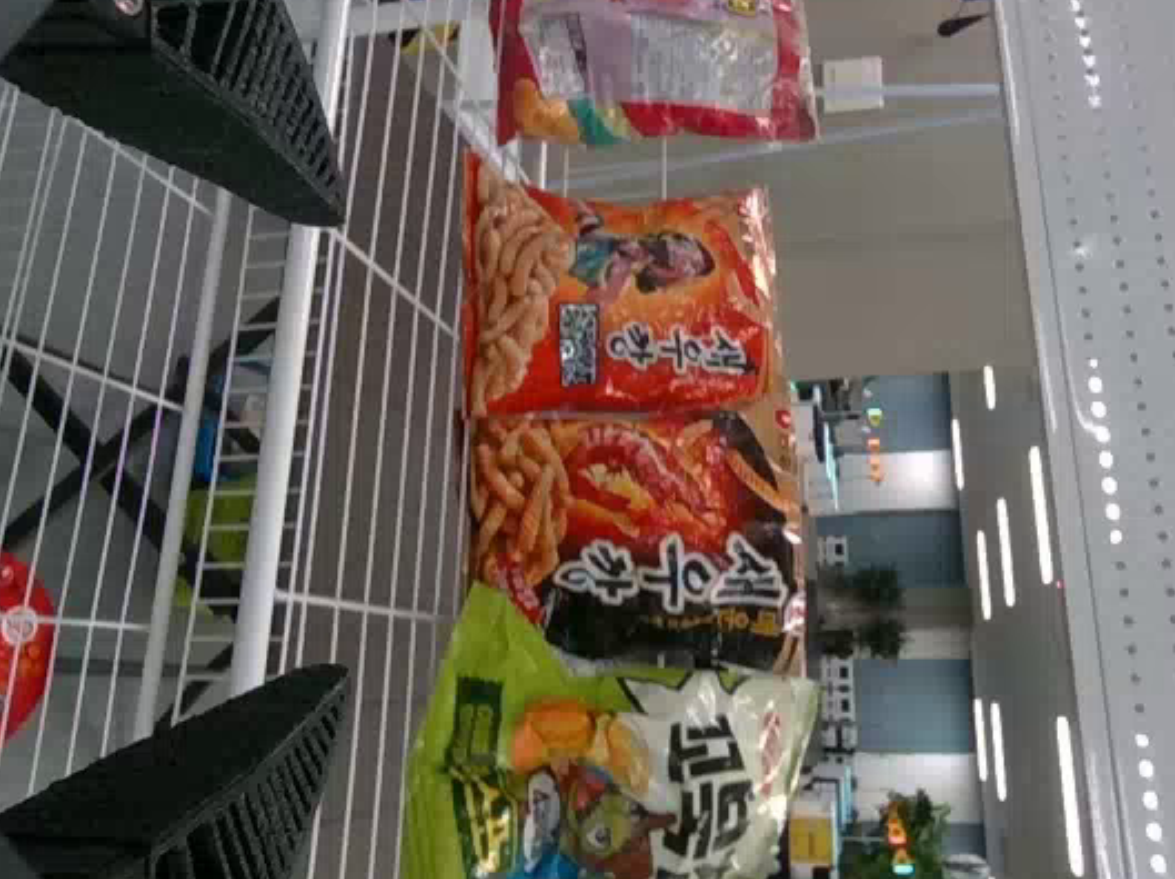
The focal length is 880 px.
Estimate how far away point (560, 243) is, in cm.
53.4
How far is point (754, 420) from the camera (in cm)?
53.4
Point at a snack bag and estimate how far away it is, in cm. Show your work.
Location: (627, 45)
Endpoints: (498, 48), (807, 45)
Size in pixels = √((807 − 498)² + (48 − 45)²) = 309 px
Real size ≈ 21.3 cm
Distance from the camera = focal length × real size ÷ size in pixels = 880 × 21.3 ÷ 309 = 60.7 cm
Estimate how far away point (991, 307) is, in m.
1.92
